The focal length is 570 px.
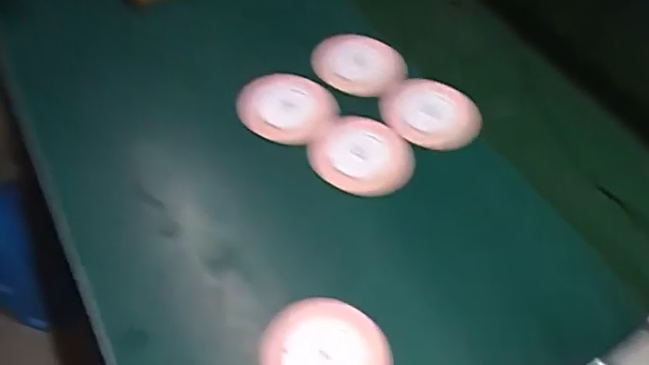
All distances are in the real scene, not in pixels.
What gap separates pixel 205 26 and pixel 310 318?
46.9 cm

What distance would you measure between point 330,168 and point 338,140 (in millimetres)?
40

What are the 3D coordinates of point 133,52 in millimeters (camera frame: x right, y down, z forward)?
(-261, -177, 783)

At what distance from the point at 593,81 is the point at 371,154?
490mm

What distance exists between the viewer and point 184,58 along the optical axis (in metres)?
0.792

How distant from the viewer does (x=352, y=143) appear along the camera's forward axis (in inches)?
24.87

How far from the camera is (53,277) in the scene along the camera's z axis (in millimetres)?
967

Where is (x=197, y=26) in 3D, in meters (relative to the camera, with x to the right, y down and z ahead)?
(-0.175, -0.215, 0.795)

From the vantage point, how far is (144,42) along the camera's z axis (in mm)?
786

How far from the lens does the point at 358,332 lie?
0.501 meters

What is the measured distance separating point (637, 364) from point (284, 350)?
26.8cm

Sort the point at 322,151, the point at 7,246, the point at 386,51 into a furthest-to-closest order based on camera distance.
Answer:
the point at 7,246
the point at 386,51
the point at 322,151

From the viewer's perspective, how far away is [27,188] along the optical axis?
92.0 cm

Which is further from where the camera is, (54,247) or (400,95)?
(54,247)

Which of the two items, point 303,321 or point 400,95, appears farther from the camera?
point 400,95

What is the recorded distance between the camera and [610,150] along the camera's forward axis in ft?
1.877

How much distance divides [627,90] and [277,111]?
0.602m

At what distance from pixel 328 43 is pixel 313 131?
5.95 inches

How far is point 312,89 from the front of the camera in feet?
2.228

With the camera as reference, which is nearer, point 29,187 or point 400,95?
point 400,95

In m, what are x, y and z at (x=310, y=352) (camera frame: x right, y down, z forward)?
(-0.012, 0.146, 0.492)

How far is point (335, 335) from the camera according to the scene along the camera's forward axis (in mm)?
498

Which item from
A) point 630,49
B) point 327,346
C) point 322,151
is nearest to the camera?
point 327,346
